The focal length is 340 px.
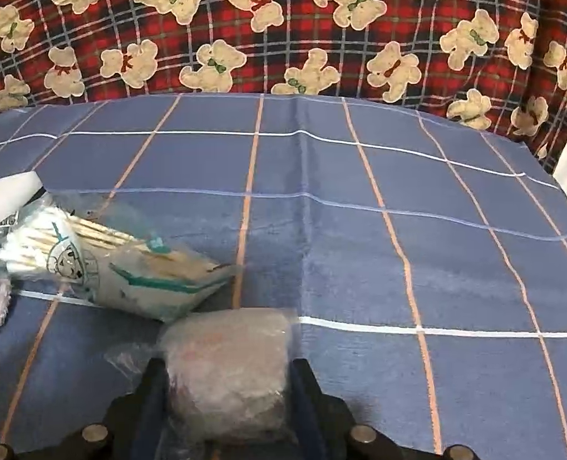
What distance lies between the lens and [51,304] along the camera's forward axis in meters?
0.14

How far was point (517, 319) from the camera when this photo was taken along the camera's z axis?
0.531ft

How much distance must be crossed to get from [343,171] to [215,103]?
16.9 cm

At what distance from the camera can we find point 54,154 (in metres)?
0.25

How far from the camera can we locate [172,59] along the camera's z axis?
341mm

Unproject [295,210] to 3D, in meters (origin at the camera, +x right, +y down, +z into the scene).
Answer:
(0.007, -0.012, 0.207)

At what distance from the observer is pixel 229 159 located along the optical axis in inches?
9.80

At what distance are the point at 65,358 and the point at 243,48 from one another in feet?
1.13

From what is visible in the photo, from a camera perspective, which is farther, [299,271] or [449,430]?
[299,271]

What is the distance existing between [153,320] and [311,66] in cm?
32.4

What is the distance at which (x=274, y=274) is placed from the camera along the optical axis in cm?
16.6

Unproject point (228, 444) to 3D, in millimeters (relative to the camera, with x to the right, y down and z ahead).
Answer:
(-17, 76, 103)

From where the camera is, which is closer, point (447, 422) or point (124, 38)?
point (447, 422)

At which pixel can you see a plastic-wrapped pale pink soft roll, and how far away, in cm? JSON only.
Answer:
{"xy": [231, 370], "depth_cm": 10.2}

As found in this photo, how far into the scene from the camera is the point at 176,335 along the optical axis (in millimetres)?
115

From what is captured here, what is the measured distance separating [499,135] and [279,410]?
449mm

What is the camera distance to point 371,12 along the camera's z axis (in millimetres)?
305

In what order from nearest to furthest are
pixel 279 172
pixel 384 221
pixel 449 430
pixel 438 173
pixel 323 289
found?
pixel 449 430 → pixel 323 289 → pixel 384 221 → pixel 279 172 → pixel 438 173
